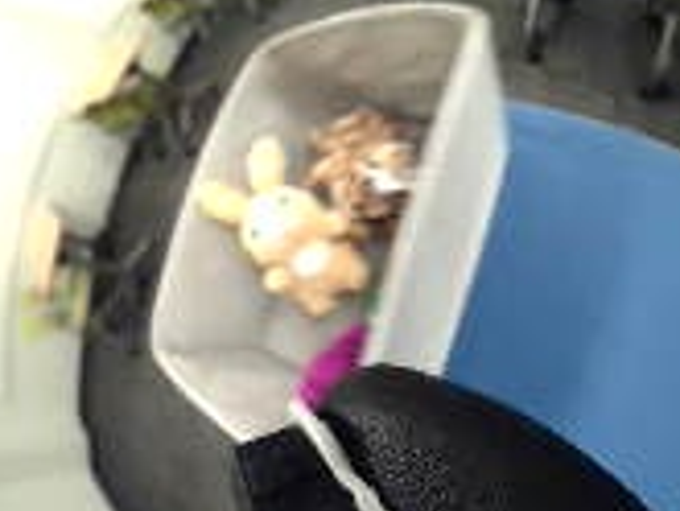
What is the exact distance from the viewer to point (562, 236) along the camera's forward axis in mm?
279

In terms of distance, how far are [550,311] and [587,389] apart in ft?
0.28

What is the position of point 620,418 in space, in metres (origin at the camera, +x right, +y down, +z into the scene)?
(0.269, 0.147, 0.213)

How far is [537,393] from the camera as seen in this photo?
0.852 ft

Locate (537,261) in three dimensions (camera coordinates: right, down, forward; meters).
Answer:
(0.196, 0.002, 0.286)

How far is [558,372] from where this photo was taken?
25.5 cm

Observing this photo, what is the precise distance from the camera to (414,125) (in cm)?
33.2

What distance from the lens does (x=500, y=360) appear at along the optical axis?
0.933 feet

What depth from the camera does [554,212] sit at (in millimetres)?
286

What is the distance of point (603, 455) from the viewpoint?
21.1 cm

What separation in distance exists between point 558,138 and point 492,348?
0.24 metres

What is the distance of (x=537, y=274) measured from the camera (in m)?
0.28

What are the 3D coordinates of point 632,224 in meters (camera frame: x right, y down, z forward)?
(0.287, -0.040, 0.244)

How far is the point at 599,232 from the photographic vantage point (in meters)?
0.26
